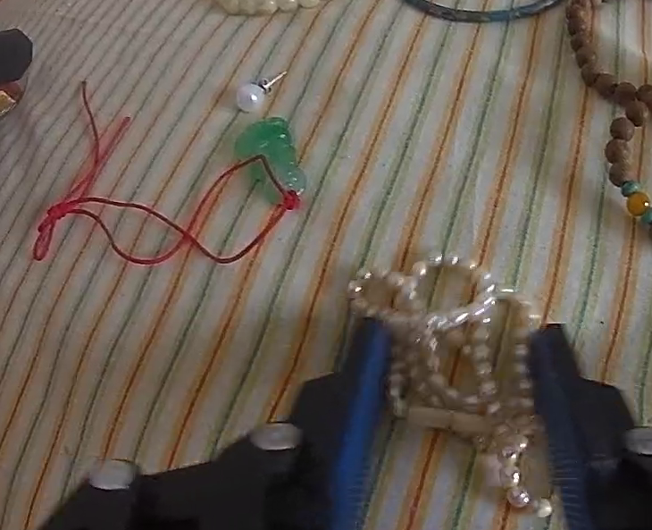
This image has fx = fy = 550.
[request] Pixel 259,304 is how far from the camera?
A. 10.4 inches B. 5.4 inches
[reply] B. 5.4 inches
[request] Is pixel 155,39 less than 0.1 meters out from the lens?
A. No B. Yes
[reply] A. No
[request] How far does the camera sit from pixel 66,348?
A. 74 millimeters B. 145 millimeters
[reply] B. 145 millimeters
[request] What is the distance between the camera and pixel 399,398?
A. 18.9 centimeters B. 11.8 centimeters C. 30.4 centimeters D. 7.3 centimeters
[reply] B. 11.8 centimeters
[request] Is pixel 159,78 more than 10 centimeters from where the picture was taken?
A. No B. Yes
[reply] B. Yes
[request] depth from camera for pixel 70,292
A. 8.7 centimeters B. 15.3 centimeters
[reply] B. 15.3 centimeters
